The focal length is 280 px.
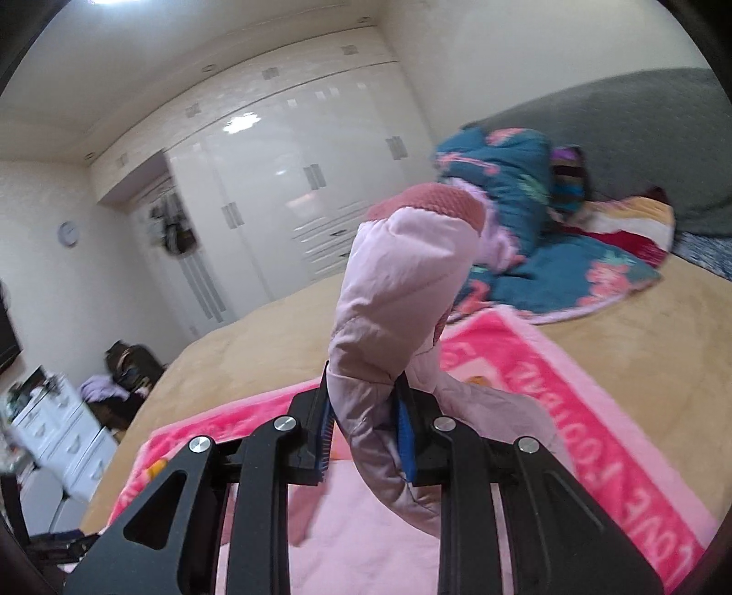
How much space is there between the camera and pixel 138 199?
2.367 m

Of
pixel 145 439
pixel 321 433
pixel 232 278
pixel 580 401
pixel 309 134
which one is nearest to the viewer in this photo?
pixel 321 433

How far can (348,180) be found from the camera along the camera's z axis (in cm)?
231.3

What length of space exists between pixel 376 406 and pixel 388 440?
1.5 centimetres

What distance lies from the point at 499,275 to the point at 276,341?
0.782 m

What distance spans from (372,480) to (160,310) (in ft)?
11.338

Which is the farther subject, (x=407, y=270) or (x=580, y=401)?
(x=580, y=401)

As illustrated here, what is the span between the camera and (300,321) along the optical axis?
109.0 cm

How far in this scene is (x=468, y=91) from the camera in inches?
59.49

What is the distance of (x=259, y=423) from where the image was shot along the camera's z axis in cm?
53.9

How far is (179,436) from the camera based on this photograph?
54.4 cm

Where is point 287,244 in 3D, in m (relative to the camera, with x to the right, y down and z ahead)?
(-0.677, -0.489, 2.372)

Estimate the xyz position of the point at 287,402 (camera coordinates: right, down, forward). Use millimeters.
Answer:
(-168, 226, 574)

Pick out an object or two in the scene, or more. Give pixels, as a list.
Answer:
- grey headboard [641, 128]

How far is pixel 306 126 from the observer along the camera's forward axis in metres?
2.086

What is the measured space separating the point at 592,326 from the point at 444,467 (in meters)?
0.555

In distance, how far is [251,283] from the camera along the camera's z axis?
2406 mm

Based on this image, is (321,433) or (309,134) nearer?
(321,433)
